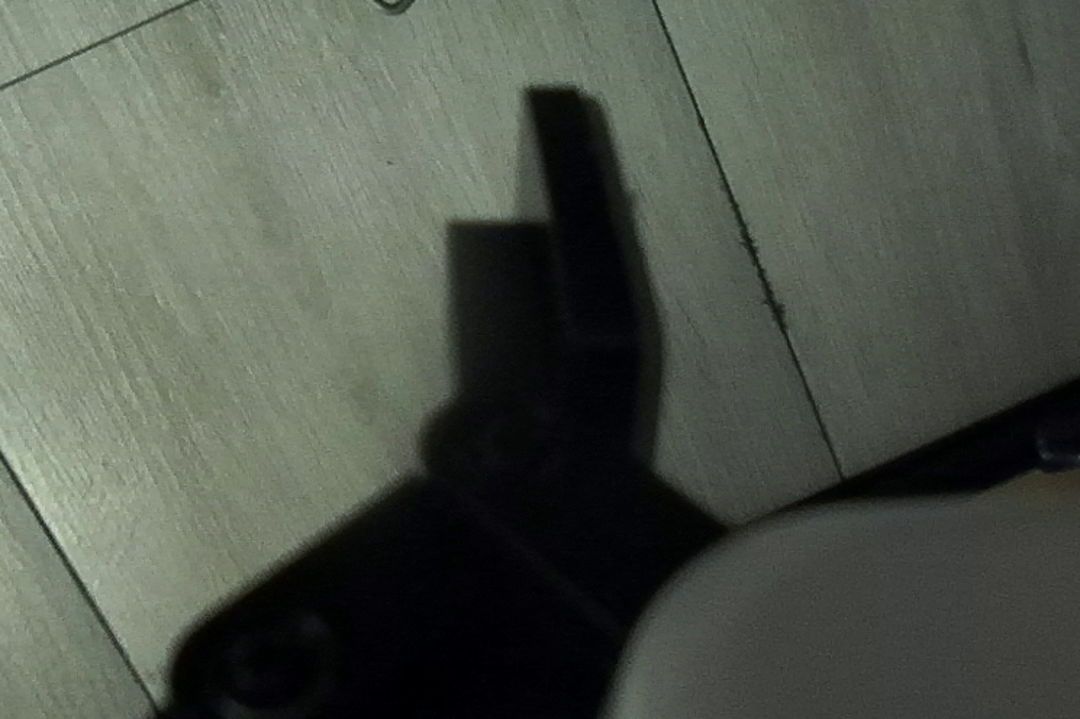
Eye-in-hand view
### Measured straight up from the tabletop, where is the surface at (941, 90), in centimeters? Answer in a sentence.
It's 0.0 centimeters up.

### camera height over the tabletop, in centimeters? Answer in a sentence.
It's 56.8 centimeters up.

